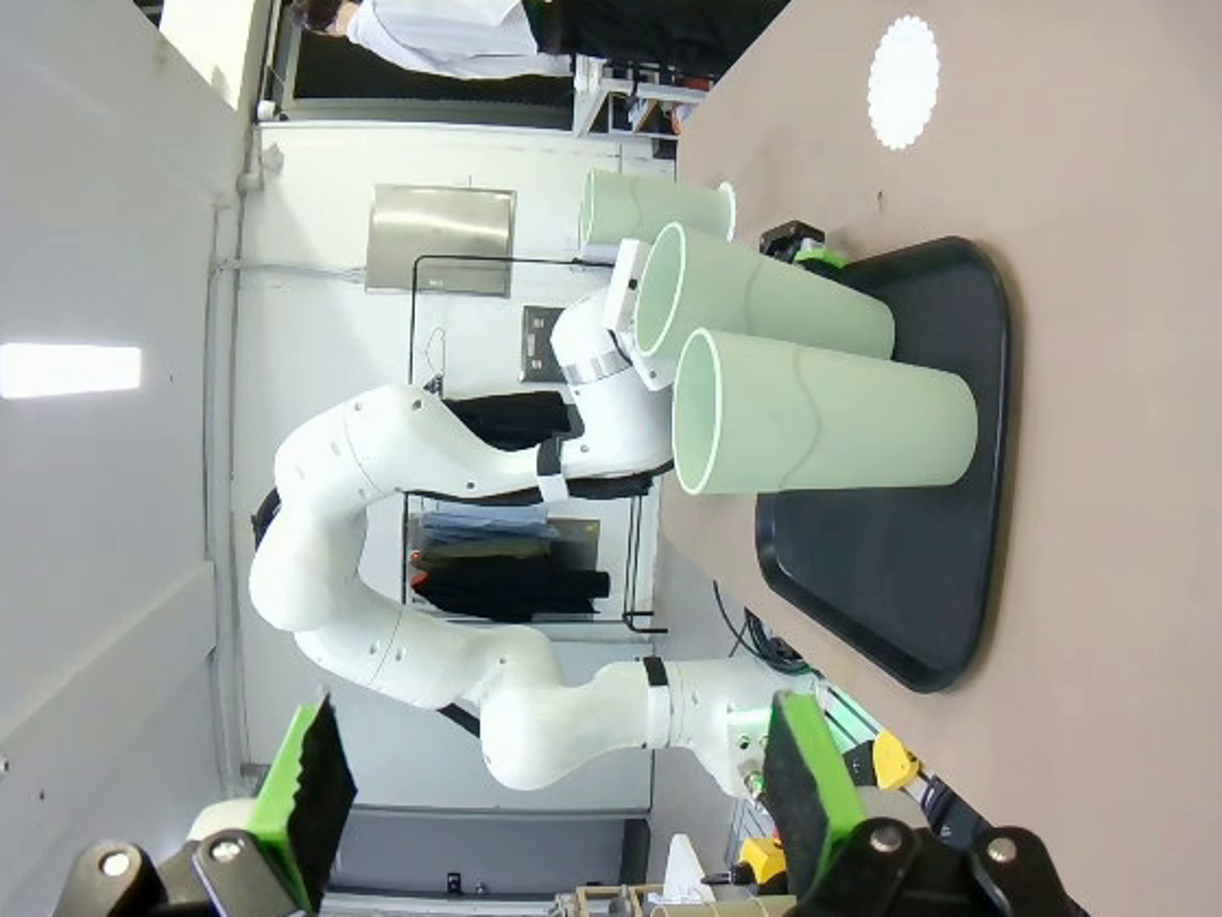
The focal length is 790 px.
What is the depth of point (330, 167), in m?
4.194
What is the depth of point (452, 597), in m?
3.822
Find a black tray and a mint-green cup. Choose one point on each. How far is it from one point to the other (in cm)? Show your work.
Black tray: at (887, 568), depth ≈ 48.8 cm
Mint-green cup: at (769, 415), depth ≈ 36.8 cm
Difference in the image plane ≈ 14.6 cm
Depth difference = 48.8 − 36.8 = 12.0 cm
Distance = √(difference in the image plane² + depth difference²) = √(14.6² + 12.0²) = 18.9 cm
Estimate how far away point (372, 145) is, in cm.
419.3
